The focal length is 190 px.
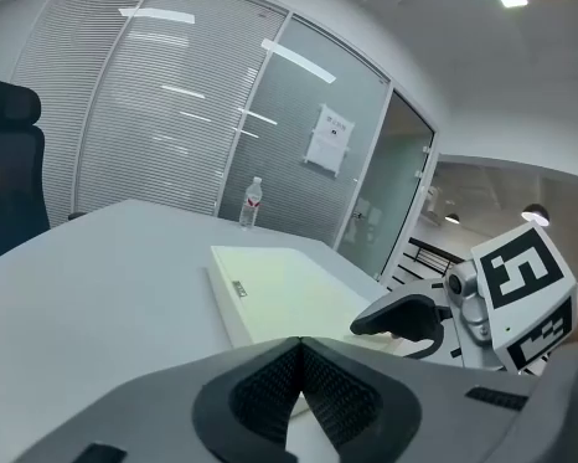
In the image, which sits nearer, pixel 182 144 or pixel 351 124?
pixel 182 144

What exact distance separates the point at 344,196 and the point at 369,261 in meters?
0.962

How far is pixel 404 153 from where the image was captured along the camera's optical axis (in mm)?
1780

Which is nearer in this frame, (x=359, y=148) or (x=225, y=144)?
(x=225, y=144)

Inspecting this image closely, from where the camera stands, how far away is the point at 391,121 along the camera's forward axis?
5.270 feet

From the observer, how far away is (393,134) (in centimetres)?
166.6

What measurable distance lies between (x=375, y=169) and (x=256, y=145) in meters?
1.182

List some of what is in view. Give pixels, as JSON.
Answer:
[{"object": "water bottle", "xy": [252, 202]}]

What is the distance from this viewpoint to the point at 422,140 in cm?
178.4

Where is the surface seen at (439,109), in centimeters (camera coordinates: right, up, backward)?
(177.8, 152.2, -166.2)

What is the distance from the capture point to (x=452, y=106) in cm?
171.0

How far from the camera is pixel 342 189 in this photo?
1.563 meters

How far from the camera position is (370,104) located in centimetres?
140.7

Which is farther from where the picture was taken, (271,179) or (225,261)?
(271,179)

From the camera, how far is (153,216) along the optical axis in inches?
22.71

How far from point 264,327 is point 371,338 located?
13.4 centimetres

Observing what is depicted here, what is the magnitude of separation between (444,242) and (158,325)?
193.94 inches

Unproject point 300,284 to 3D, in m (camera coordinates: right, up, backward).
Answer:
(0.020, -0.092, -0.311)
